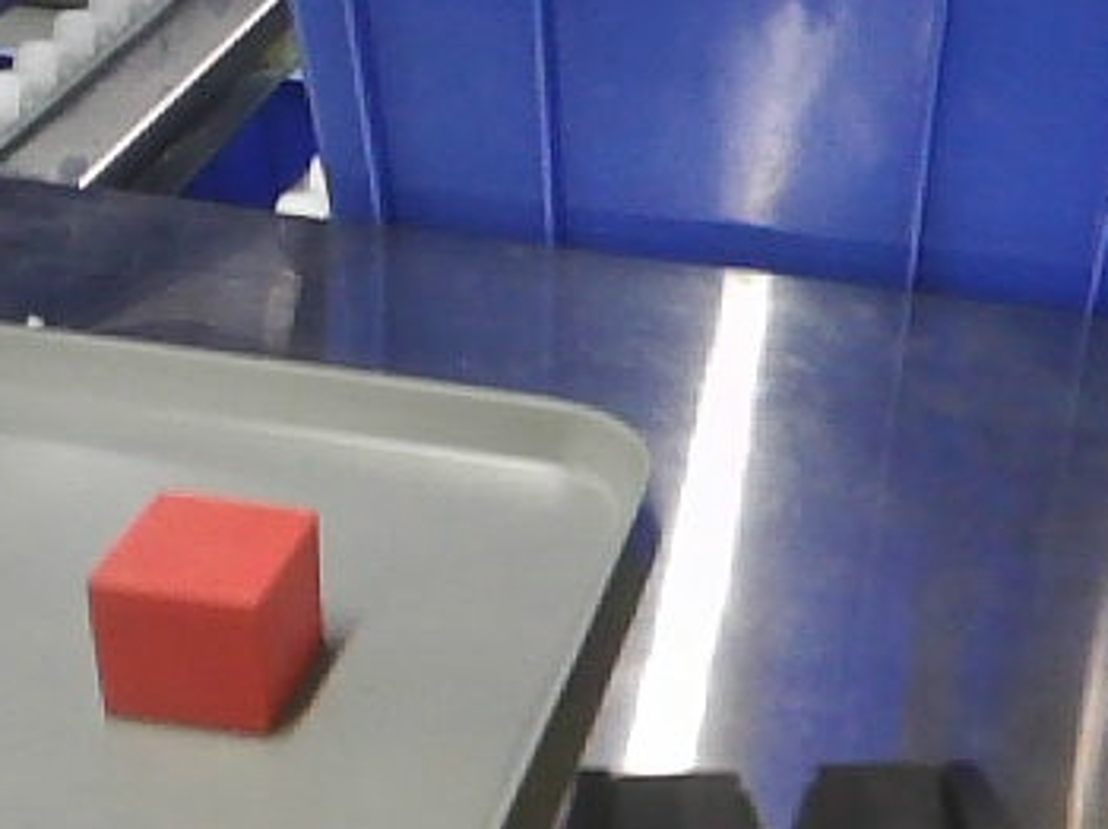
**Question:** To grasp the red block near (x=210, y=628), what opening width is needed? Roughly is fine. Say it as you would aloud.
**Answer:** forty-seven millimetres

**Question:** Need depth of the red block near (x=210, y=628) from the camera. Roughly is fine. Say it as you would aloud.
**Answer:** three hundred eighteen millimetres

